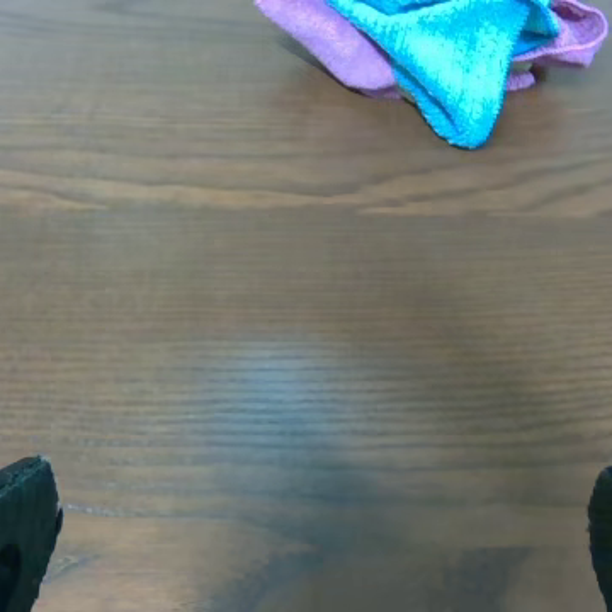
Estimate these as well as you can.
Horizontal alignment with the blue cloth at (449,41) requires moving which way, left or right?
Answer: The blue cloth at (449,41)? right.
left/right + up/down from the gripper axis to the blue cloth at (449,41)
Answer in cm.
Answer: Move the gripper 7.7 cm right and 7.8 cm up.
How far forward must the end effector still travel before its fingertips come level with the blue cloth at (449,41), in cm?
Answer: 29.4 cm ahead.
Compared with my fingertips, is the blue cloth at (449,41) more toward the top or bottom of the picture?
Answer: The blue cloth at (449,41) is nearer the top of the picture than the fingertips.
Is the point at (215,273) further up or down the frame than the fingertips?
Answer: The point at (215,273) is further up in the frame.
